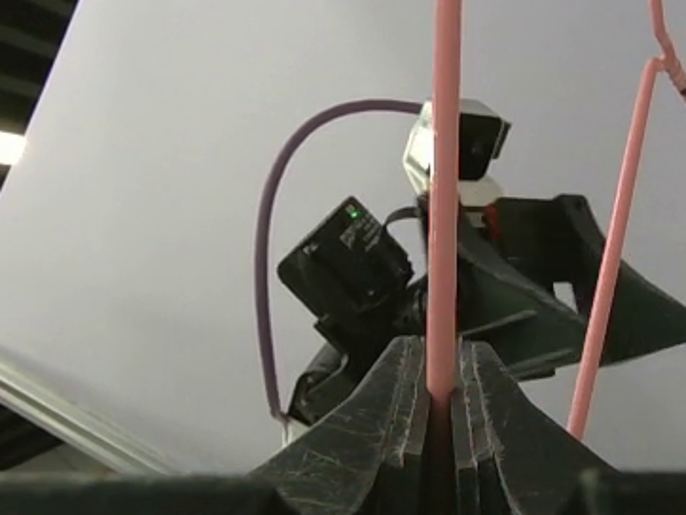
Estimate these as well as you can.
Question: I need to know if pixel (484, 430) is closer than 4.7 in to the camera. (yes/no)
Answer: Yes

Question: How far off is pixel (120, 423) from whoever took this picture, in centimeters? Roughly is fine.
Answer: 93 cm

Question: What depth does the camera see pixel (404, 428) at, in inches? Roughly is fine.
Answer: 4 in

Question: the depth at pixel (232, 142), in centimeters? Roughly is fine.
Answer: 88 cm

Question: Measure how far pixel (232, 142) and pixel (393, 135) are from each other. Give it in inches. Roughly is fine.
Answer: 7 in

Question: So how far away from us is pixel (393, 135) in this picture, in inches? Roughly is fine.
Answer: 33 in

